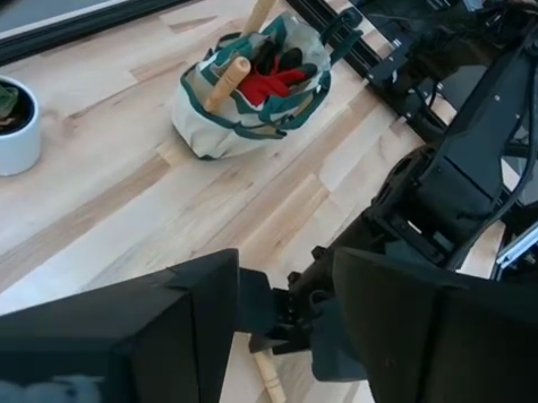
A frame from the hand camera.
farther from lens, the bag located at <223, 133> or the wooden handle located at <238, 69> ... bag
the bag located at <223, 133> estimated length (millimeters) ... 247
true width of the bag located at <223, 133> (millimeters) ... 122
